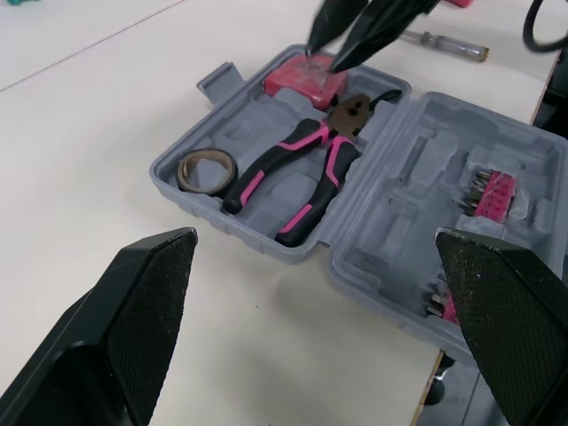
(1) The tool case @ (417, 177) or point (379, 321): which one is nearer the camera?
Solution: point (379, 321)
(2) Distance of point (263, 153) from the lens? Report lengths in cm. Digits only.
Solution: 25.3
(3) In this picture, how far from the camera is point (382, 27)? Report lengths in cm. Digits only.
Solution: 18.2
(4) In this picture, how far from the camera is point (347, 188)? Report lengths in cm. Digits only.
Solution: 22.5
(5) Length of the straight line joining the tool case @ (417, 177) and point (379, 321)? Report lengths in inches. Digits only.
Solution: 4.1
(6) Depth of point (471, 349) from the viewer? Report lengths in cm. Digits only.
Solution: 8.5
